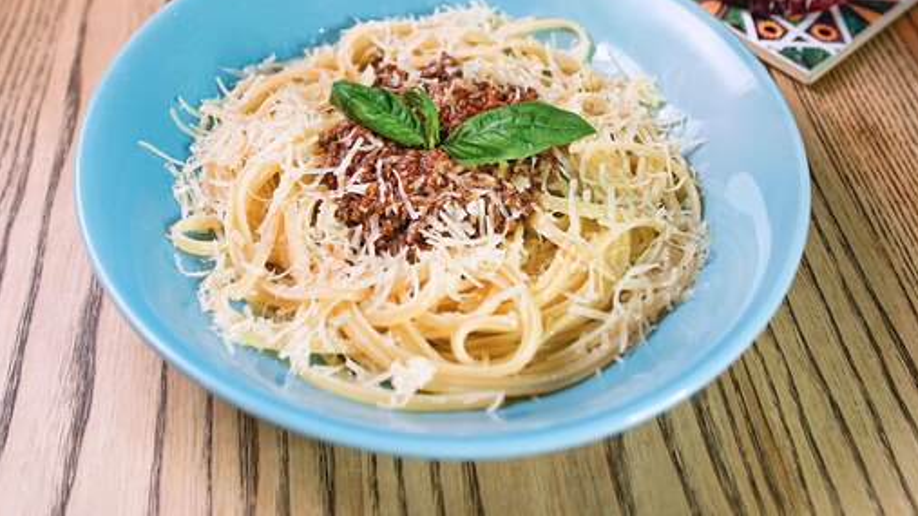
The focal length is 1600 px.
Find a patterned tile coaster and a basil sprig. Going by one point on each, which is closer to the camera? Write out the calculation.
Patterned tile coaster: at (812, 29), depth ≈ 66.0 cm
Basil sprig: at (469, 134), depth ≈ 53.4 cm
Depths: 53.4 < 66.0
Closer to the camera: basil sprig
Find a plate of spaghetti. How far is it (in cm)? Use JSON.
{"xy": [440, 191], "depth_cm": 52.4}
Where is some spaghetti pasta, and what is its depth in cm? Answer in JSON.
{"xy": [464, 258], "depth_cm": 51.4}
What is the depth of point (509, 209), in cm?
53.1
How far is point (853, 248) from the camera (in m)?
0.57
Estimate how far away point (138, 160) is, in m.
0.54
